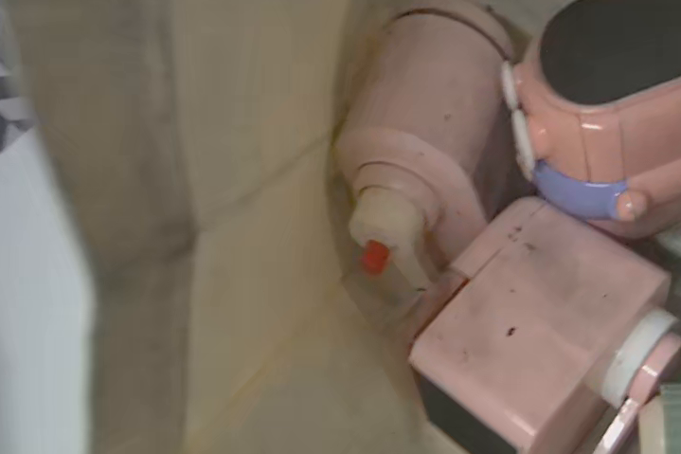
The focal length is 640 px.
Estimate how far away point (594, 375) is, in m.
0.18
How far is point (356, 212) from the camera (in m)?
0.21
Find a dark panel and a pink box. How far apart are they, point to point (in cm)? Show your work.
Dark panel: pixel (637, 41), depth ~ 18.3 cm
Pink box: pixel (534, 322), depth ~ 18.3 cm
Difference across the image ~ 8.1 cm
Depth difference = 18.3 - 18.3 = 0.0 cm
Total distance = sqrt(difference across the image**2 + depth difference**2) = sqrt(8.1**2 + 0.0**2) = 8.1 cm
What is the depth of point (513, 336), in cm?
18.3
